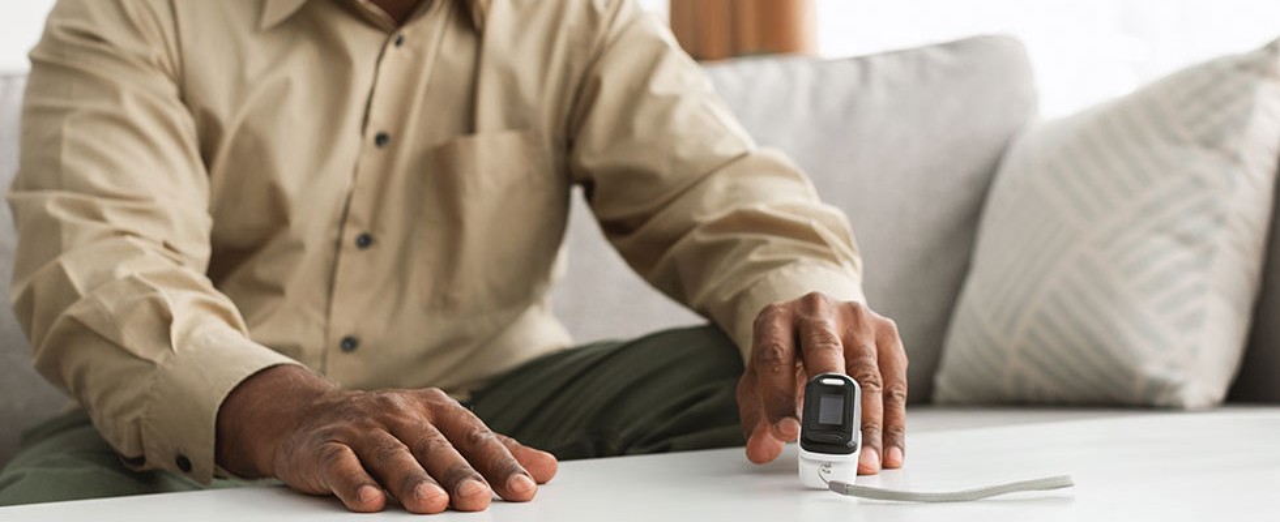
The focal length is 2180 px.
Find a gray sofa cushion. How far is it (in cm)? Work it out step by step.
Pixel: (860, 166)
Endpoints: (558, 311), (1032, 99)
Apparent size = sqrt((1032 - 558)^2 + (311 - 99)^2) = 519 px
Physical size: about 47.1 cm
Depth = focal length * physical size / apparent size = 2180 * 47.1 / 519 = 197.8 cm
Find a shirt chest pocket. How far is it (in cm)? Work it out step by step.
Pixel: (490, 223)
Endpoints: (468, 315), (513, 131)
Apparent size = sqrt((513 - 468)^2 + (315 - 131)^2) = 189 px
Physical size: about 14.1 cm
Depth = focal length * physical size / apparent size = 2180 * 14.1 / 189 = 162.6 cm
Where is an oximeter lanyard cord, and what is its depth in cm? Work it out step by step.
Pixel: (952, 493)
Endpoints: (830, 488), (1072, 483)
Apparent size = sqrt((1072 - 830)^2 + (488 - 483)^2) = 242 px
Physical size: about 12.7 cm
Depth = focal length * physical size / apparent size = 2180 * 12.7 / 242 = 114.4 cm
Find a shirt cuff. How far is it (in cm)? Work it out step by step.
Pixel: (197, 398)
Endpoints: (157, 467), (238, 330)
Apparent size = sqrt((238 - 157)^2 + (467 - 330)^2) = 159 px
Physical size: about 9.6 cm
Depth = focal length * physical size / apparent size = 2180 * 9.6 / 159 = 131.6 cm
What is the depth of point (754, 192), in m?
1.533
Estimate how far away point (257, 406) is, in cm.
126.1
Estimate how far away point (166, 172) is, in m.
1.509
